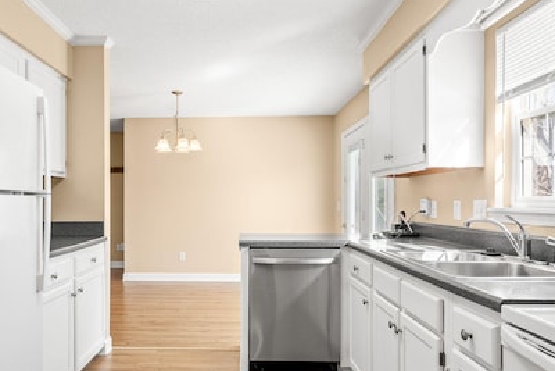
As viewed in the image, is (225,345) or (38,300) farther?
(225,345)

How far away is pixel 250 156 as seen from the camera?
7031mm

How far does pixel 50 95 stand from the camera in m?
3.23

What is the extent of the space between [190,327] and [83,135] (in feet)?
6.37

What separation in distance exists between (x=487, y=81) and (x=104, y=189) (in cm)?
266

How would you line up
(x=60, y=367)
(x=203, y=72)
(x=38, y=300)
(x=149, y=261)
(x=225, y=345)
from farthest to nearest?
(x=149, y=261), (x=203, y=72), (x=225, y=345), (x=60, y=367), (x=38, y=300)

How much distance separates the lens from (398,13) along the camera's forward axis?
323cm

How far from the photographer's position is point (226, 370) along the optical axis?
9.98 ft

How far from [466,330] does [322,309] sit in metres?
1.68

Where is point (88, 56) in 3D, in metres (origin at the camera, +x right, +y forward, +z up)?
(-1.51, 3.61, 1.02)

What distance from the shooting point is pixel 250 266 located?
3.02 metres

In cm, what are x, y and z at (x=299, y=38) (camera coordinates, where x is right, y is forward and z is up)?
(16, 386, 117)

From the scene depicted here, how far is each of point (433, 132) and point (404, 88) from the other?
0.46 meters

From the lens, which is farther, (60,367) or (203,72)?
(203,72)

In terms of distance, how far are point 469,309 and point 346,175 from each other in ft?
17.1

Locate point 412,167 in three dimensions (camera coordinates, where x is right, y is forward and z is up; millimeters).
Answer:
(775, 2847, 99)

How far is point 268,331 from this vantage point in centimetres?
302

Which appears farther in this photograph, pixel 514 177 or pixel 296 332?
pixel 296 332

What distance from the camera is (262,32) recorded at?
3.71 meters

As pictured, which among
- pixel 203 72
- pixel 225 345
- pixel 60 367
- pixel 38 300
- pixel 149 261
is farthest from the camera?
pixel 149 261

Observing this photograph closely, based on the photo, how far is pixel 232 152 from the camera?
7.00m

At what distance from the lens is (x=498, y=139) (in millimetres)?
2546

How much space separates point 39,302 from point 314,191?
552 cm
